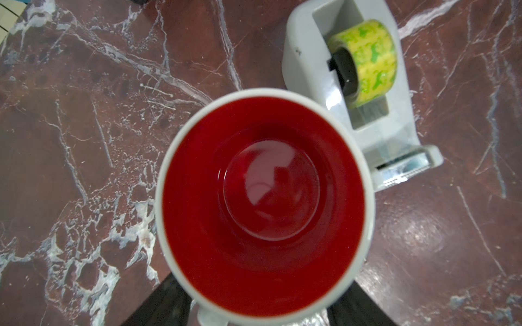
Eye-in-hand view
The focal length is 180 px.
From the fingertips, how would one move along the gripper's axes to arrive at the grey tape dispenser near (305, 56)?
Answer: 2.6 centimetres to the right, 9.1 centimetres up, 5.5 centimetres forward.
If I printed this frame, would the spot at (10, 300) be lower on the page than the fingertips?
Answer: Yes.
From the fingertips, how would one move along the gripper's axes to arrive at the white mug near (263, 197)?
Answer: 0.4 centimetres to the right, 0.3 centimetres up, 5.0 centimetres forward.
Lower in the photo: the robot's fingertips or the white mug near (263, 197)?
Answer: The robot's fingertips.
